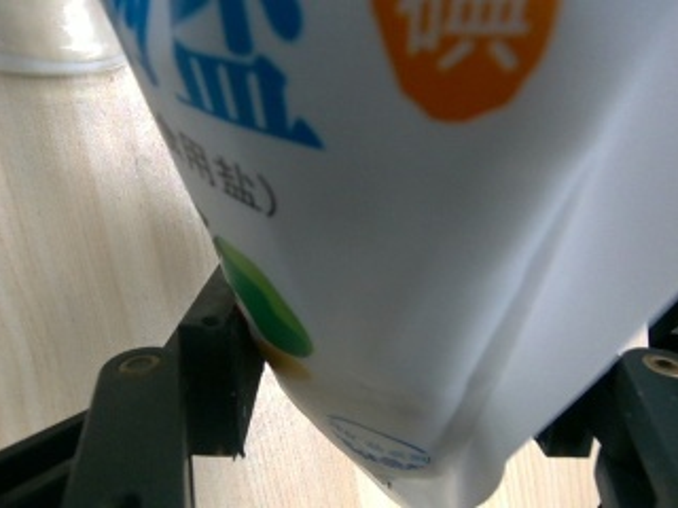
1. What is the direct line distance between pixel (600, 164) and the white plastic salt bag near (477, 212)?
12 mm
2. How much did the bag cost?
I can't tell what it cost from this photo.
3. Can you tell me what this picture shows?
A close-up of a white plastic salt bag with blue and orange printing, between the black jaws of a gripper above a light wood-grain surface.
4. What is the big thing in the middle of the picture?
It's a white plastic bag of salt with Chinese writing on it.
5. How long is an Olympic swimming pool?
50 metres.
